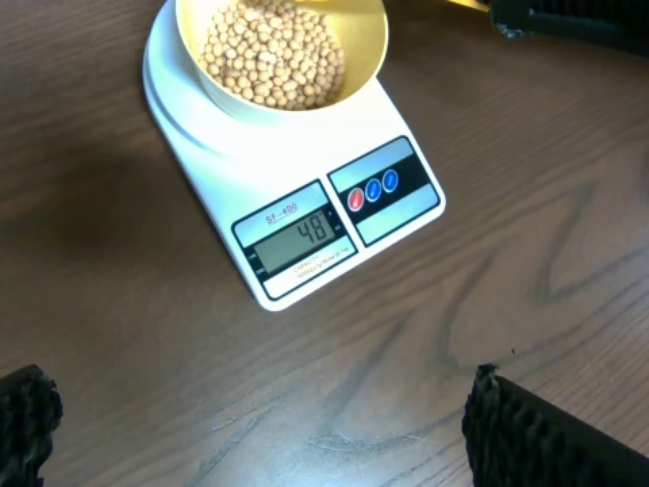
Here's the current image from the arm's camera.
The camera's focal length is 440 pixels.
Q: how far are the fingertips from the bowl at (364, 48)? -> about 236 mm
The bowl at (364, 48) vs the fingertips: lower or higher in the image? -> higher
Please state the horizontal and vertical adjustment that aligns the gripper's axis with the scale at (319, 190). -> right 34 mm, down 23 mm
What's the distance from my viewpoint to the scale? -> about 287 mm
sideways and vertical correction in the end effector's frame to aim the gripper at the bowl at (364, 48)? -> right 59 mm, up 62 mm
